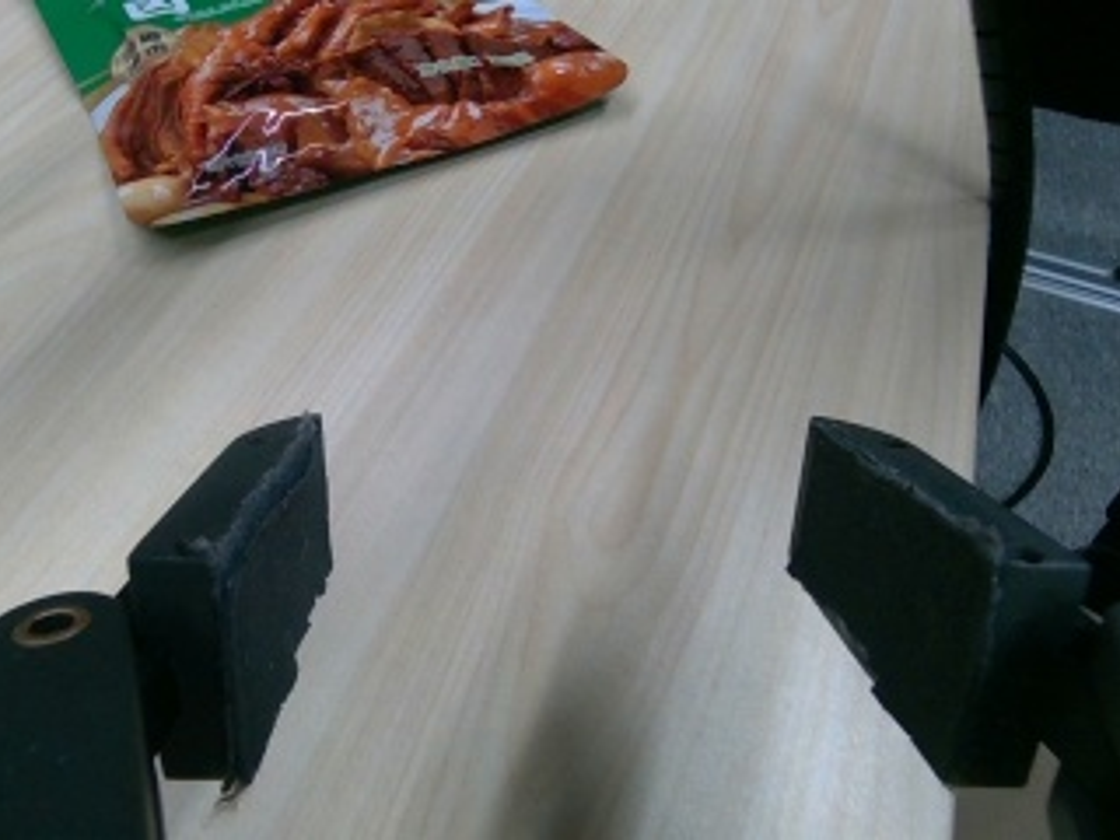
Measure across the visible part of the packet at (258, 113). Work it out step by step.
Physical size ≈ 15.1 cm
Opposite edges: (92, 113), (565, 113)
Size in the image = 565 − 92 = 473 px
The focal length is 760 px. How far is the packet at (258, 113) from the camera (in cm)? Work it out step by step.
Depth = focal length × physical size ÷ size in the image = 760 × 15.1 ÷ 473 = 24.3 cm
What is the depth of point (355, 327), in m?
0.193
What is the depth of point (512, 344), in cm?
19.1
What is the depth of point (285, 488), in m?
0.085
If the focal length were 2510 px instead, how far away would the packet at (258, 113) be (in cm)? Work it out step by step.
Depth = focal length × physical size ÷ size in the image = 2510 × 15.1 ÷ 473 = 80.1 cm
